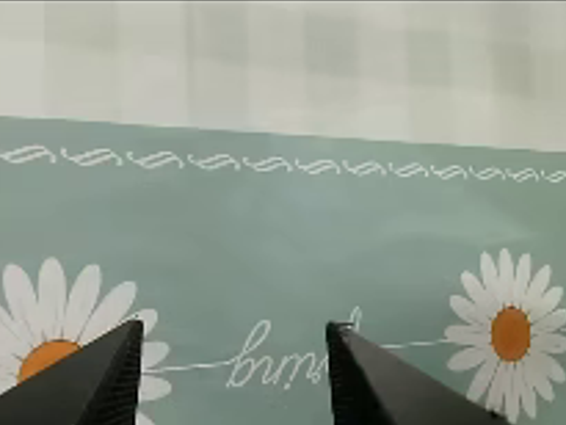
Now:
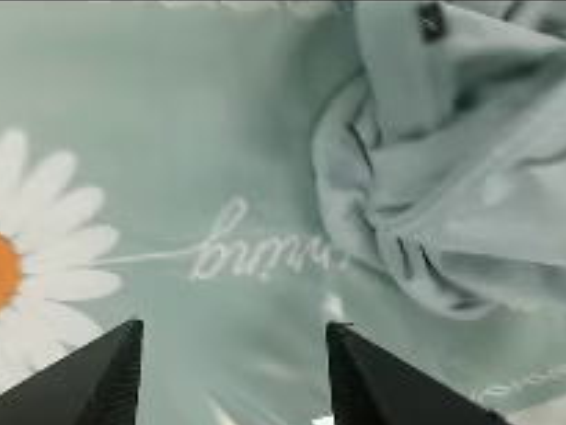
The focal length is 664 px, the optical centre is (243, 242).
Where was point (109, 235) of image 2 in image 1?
[163, 350]
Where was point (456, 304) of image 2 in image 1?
hidden
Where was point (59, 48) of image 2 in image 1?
[130, 206]
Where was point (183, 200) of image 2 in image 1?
[221, 321]
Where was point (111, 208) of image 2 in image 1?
[164, 327]
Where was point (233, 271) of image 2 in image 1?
[261, 381]
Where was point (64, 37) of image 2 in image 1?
[134, 198]
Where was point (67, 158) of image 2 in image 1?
[132, 288]
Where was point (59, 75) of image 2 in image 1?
[129, 226]
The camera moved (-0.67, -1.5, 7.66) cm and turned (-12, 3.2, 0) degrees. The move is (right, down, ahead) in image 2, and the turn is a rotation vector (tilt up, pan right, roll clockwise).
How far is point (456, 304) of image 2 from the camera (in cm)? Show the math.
Match in image 1: hidden, so can't triangulate
Depth ≈ 37.9 cm
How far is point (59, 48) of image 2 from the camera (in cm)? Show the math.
Match in image 1: (130, 206)
Lens distortion: small
Without the rotation = (130, 206) rotated by (12, -3.2, 0) degrees = (87, 62)
Shift in x = 87 − 59 = 28 px
Pixels from centre = 87 − 243 = -156 px
Depth = (focal length × move right − pixels from centre × move ahead) / shift = (664 × (-0.67) − (-156) × 7.66) / 28 = (-444.88 − (-1194.96)) / 28 = 750.08 / 28 = 26.8 cm
